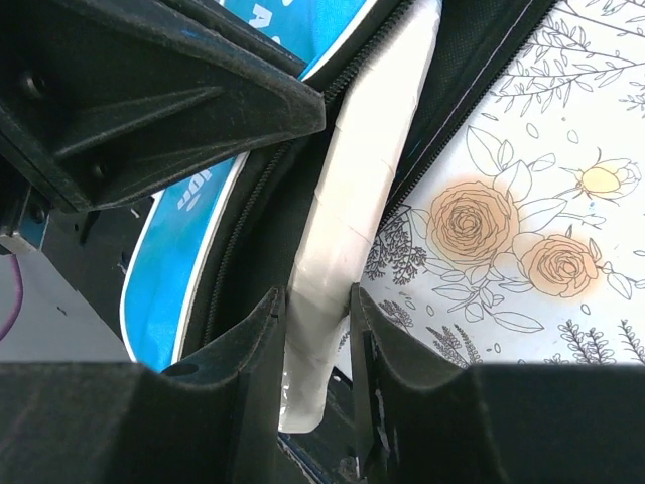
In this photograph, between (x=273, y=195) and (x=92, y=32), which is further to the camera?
(x=273, y=195)

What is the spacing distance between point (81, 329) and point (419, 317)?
308 mm

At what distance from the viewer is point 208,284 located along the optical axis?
153 millimetres

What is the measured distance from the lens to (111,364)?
0.034 meters

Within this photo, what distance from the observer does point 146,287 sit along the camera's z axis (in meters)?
0.203

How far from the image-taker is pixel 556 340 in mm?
171

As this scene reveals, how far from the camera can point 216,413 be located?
49 millimetres

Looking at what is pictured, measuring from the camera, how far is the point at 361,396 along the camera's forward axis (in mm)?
98

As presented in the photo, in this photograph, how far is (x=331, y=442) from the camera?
236mm

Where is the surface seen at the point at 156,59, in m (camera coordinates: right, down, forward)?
(-0.043, -0.048, 0.101)

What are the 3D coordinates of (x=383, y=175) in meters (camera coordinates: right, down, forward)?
(0.021, -0.025, 0.138)

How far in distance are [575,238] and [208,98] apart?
0.502 ft

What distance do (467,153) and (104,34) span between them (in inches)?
5.83

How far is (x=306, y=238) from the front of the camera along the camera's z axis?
144 mm

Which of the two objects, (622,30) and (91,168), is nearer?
(91,168)

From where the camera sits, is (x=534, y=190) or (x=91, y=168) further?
(x=534, y=190)
